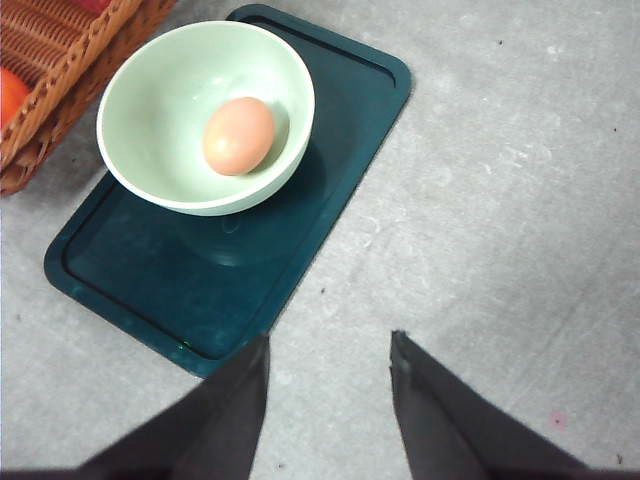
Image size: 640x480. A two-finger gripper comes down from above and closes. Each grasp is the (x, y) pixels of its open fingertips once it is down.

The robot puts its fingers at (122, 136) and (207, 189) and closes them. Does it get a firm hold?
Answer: No

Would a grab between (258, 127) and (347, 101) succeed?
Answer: Yes

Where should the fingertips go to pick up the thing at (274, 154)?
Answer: [[111, 187], [214, 137]]

